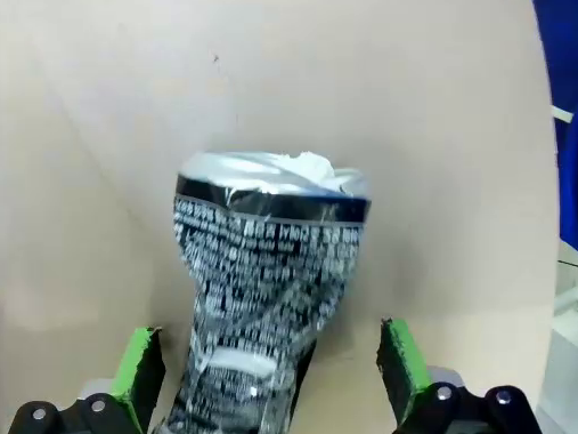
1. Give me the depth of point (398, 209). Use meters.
roughly 0.157 meters
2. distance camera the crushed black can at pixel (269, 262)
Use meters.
roughly 0.099 meters
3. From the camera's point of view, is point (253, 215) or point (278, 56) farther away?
point (278, 56)
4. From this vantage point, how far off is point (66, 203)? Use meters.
roughly 0.137 meters
